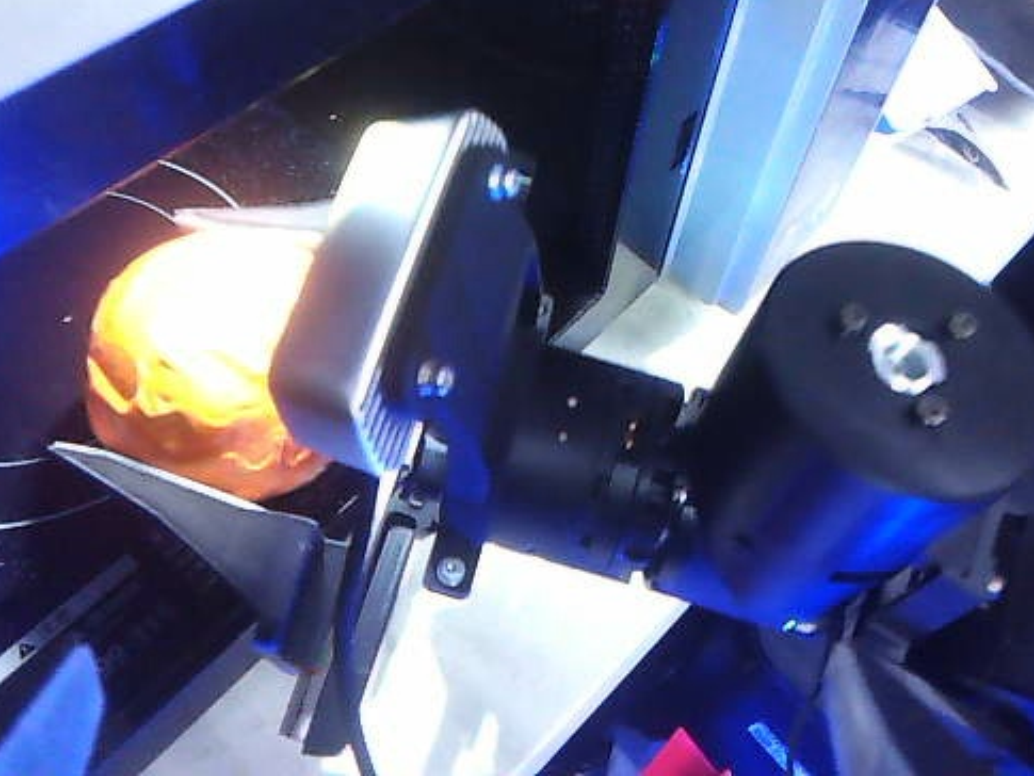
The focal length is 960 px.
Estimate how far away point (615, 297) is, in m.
0.384
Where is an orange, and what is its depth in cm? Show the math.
Pixel: (173, 361)
Endpoints: (197, 226), (209, 484)
Apparent size = sqrt((209 - 197)^2 + (484 - 226)^2) = 258 px
Real size: about 7.0 cm
Distance from the camera = focal length * real size / apparent size = 960 * 7.0 / 258 = 26.0 cm
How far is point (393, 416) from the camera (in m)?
0.176
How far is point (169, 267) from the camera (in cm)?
25.4
